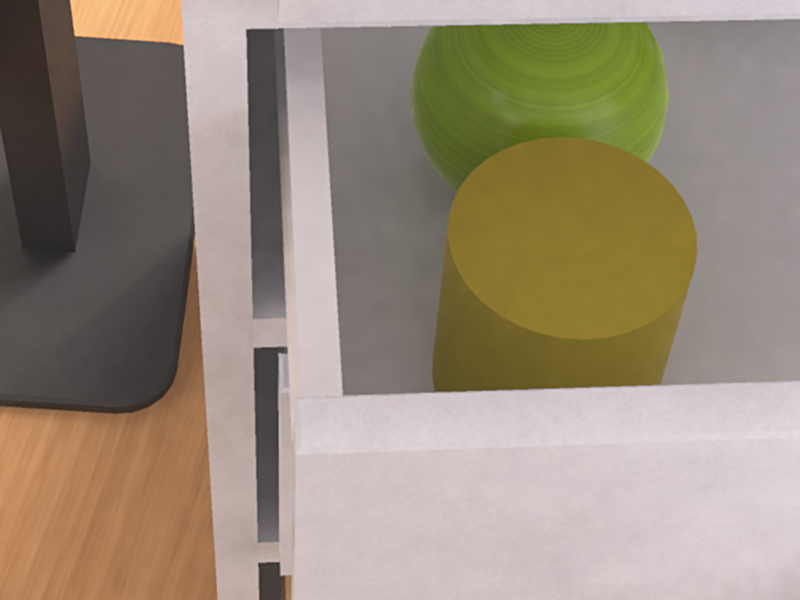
In this image, is the cylinder seen at (x=562, y=271) over 10 inches away from the camera? Write 1 for yes and 0 for no. 1
Please give distance of the cylinder seen at (x=562, y=271) from the spot at pixel (x=446, y=37). Use inches. A rough figure will do. 3 inches
How far is the spot at pixel (x=741, y=167) from me, looking through this camera in inches? A rough figure will do. 21 inches
